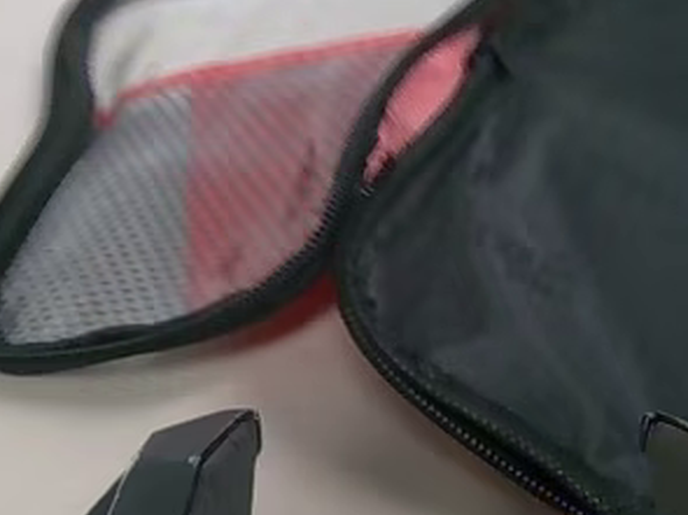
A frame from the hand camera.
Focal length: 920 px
Depth to the point at <581, 294>, please.
=> ~18.1 centimeters
Distance of the point at <113, 332> from the lens?
=> ~19.9 centimeters
what depth is the point at <609, 334> at
=> ~17.4 centimeters
How far is the point at <609, 334> away from the point at <10, 381>?
=> ~12.9 centimeters
Tell me if the point at <10, 381> is nearer to the camera than 15 centimeters.
=> no
